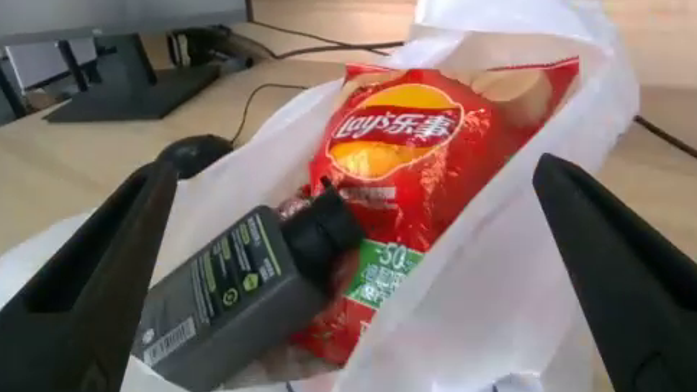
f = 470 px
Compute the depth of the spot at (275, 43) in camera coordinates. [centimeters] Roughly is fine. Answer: 63 cm.
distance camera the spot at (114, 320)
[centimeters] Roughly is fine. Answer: 8 cm.
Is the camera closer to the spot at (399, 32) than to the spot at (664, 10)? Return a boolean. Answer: False
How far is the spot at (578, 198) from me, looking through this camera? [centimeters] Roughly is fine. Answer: 11 cm.
